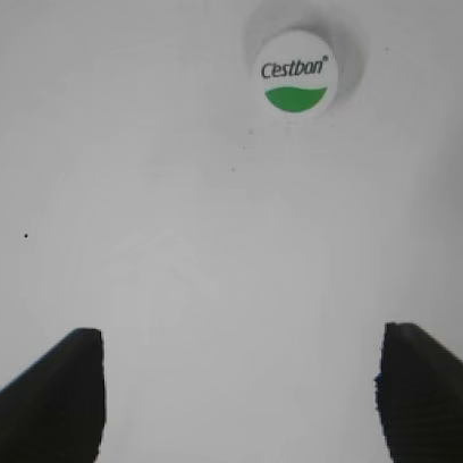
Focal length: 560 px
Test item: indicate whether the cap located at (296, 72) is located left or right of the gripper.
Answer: right
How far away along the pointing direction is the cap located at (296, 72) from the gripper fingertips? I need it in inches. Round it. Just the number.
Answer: 4
